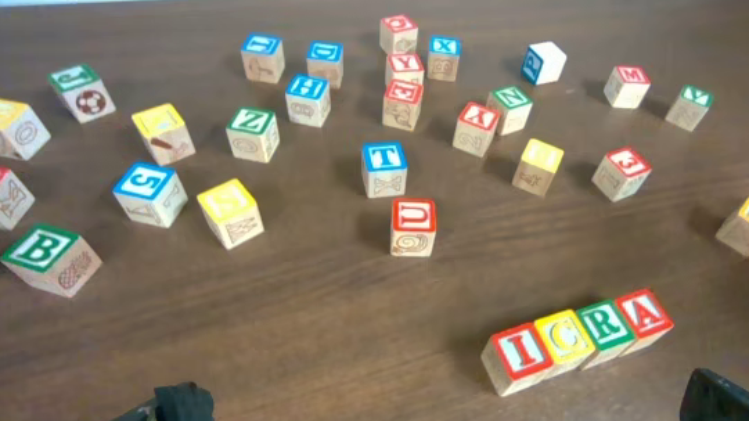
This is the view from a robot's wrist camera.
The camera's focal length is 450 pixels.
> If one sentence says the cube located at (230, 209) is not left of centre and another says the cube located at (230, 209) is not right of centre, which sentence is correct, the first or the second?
The second
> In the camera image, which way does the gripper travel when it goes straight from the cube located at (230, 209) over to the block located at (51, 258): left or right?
Left
